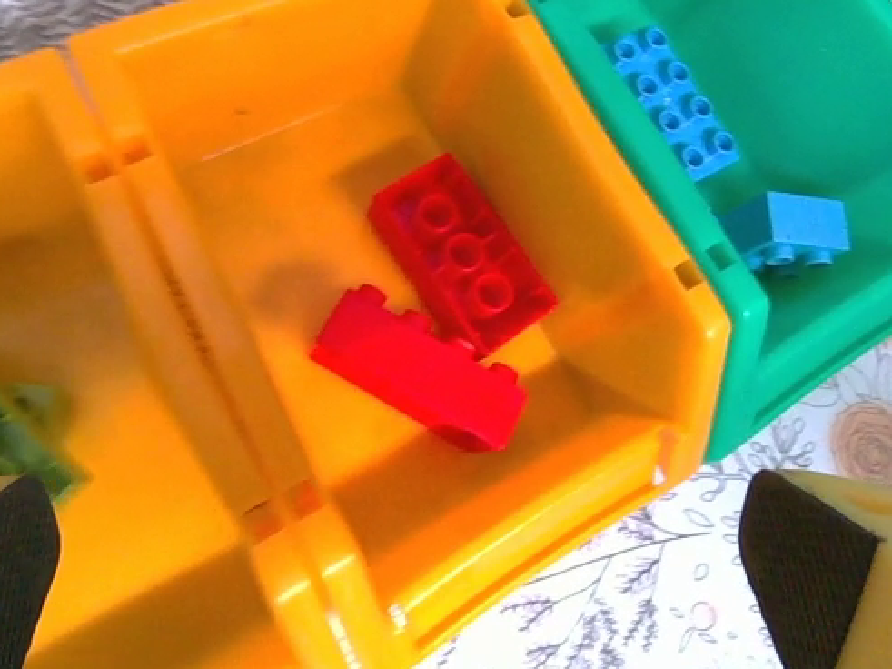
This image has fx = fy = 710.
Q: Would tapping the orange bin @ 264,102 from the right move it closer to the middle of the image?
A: No
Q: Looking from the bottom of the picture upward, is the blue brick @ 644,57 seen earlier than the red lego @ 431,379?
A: No
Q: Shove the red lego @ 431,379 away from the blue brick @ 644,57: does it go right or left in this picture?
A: Left
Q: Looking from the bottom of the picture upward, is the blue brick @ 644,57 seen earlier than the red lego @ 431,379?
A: No
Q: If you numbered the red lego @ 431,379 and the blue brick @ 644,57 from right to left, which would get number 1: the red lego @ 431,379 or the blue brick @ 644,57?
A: The blue brick
